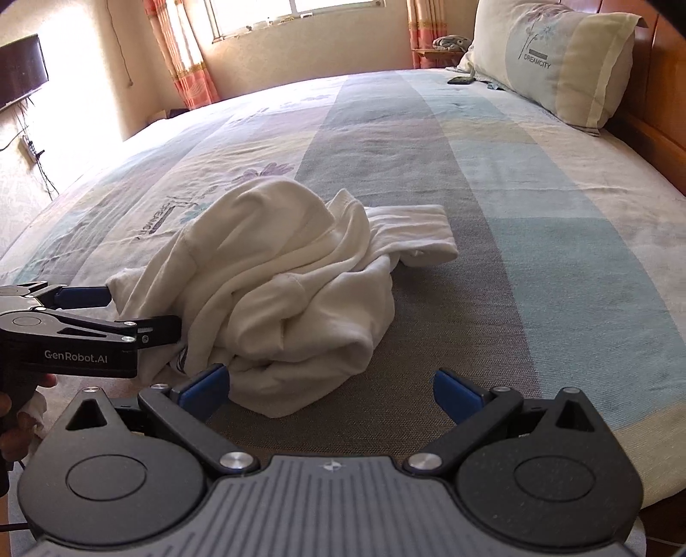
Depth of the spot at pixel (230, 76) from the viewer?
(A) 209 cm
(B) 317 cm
A
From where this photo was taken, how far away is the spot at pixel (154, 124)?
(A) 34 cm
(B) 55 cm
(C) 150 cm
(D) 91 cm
C
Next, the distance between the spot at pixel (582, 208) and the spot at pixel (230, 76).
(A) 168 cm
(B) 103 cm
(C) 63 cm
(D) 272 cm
D
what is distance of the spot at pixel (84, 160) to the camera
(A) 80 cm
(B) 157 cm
B
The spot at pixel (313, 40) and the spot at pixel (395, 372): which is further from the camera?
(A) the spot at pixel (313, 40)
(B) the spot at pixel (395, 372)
A
